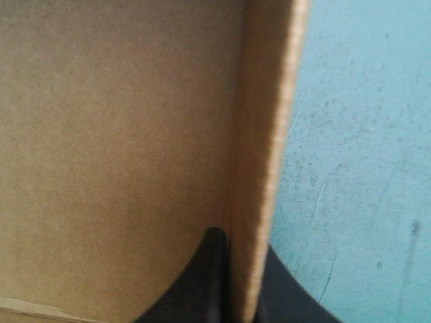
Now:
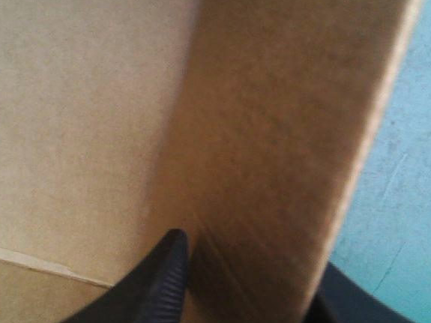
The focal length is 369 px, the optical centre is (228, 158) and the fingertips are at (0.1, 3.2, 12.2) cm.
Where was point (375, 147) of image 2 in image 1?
[300, 182]
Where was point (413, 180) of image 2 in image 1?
[333, 204]
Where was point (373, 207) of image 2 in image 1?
[308, 227]
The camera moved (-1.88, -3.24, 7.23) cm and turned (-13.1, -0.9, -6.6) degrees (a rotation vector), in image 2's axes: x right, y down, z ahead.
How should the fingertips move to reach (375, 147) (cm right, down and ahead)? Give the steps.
In image 1: (300, 182)
Lens distortion: small
Without the rotation = (300, 182) rotated by (13.1, 0.9, 6.6) degrees = (308, 106)
Shift in x = 308 - 375 = -67 px
Pixels from centre = 308 - 228 = 80 px
Depth = (focal length · move right - pixels from centre · move ahead) / shift = (369 · (-1.88) - 80 · 7.23) / (-67) = (-693.72 - 578.4) / (-67) = -1272.12 / (-67) = 19.0 cm
Right of the camera = (x - centre x) · depth / focal length = (375 - 228) · 19.0 / 369 = 7.6 cm
Down from the camera = (y - centre y) · depth / focal length = (147 - 158) · 19.0 / 369 = -0.6 cm
Offset = (right, down, depth) - fingertips = (7.6, -0.6, 19.0) - (0.1, 3.2, 12.2) = (7.5, -3.8, 6.8) cm
Between the fingers? no
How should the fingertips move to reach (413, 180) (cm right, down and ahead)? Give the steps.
In image 1: (333, 204)
Lens distortion: small
Without the rotation = (333, 204) rotated by (13.1, 0.9, 6.6) degrees = (338, 132)
Shift in x = 338 - 413 = -75 px
Pixels from centre = 338 - 228 = 110 px
Depth = (focal length · move right - pixels from centre · move ahead) / shift = (369 · (-1.88) - 110 · 7.23) / (-75) = (-693.72 - 795.3) / (-75) = -1489.02 / (-75) = 19.9 cm
Right of the camera = (x - centre x) · depth / focal length = (413 - 228) · 19.9 / 369 = 10.0 cm
Down from the camera = (y - centre y) · depth / focal length = (180 - 158) · 19.9 / 369 = 1.2 cm
Offset = (right, down, depth) - fingertips = (10.0, 1.2, 19.9) - (0.1, 3.2, 12.2) = (9.9, -2.0, 7.7) cm
Between the fingers? no
